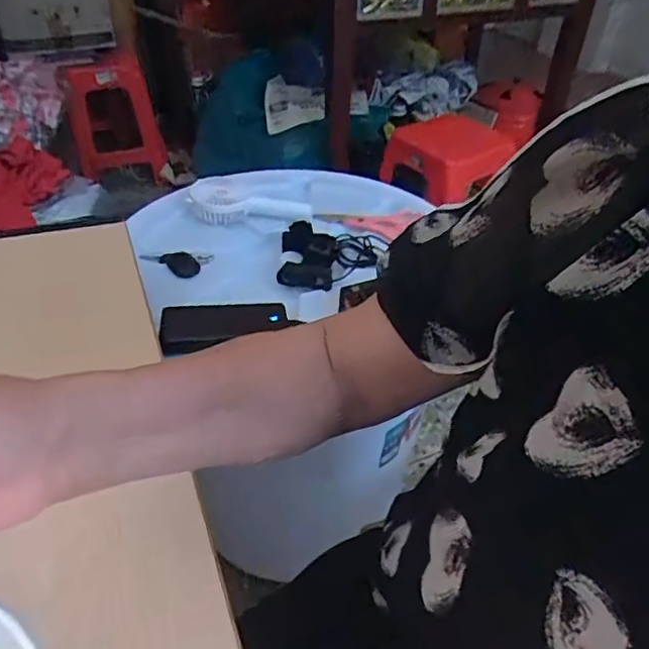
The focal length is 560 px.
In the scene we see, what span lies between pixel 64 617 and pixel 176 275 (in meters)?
0.569

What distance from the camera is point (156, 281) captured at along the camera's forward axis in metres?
0.809

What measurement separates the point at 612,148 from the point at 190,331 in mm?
548

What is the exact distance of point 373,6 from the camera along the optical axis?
170.5 cm

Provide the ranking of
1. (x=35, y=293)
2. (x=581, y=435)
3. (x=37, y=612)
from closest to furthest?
(x=581, y=435)
(x=37, y=612)
(x=35, y=293)

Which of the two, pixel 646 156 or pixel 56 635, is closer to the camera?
pixel 646 156

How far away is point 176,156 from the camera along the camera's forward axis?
277.9 cm

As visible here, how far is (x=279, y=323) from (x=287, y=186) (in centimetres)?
40.1

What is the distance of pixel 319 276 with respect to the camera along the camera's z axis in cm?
82.7

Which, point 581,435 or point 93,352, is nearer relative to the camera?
point 581,435

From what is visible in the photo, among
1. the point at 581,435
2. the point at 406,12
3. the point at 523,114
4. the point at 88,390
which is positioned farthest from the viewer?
the point at 523,114

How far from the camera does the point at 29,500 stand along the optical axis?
0.243 metres

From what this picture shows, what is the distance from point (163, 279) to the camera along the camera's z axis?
81.7 cm

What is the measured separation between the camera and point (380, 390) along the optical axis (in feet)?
1.273

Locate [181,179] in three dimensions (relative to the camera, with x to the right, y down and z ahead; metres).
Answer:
(-0.707, -0.717, 2.770)

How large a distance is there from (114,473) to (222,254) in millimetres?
627

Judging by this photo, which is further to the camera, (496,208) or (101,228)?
(101,228)

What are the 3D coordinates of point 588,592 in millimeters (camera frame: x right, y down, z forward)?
(103, 105, 220)

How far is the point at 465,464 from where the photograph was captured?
1.005 ft

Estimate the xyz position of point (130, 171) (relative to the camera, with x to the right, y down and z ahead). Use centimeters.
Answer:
(-90.0, -71.2, 260.7)

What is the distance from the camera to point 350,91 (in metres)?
2.085

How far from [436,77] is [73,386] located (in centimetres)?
248.9

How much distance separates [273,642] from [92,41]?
2.386 meters
